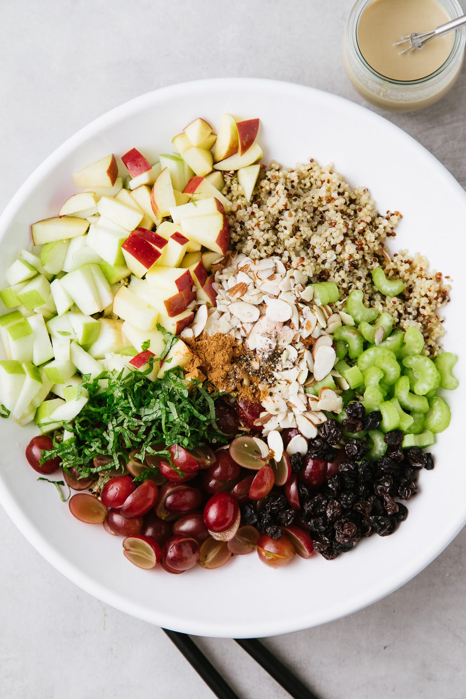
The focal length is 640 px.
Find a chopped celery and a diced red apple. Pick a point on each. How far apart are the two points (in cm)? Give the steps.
Chopped celery: pixel (380, 362), depth ≈ 35.3 cm
Diced red apple: pixel (162, 195), depth ≈ 36.0 cm
Gap across the image ≈ 15.4 cm
Depth gap = 36.0 - 35.3 = 0.7 cm
Total distance = sqrt(gap across the image^2 + depth gap^2) = sqrt(15.4^2 + 0.7^2) = 15.4 cm
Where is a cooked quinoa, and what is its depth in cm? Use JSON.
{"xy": [334, 241], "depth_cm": 36.2}
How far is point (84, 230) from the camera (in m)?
0.366
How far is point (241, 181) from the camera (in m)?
0.371
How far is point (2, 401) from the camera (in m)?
0.349
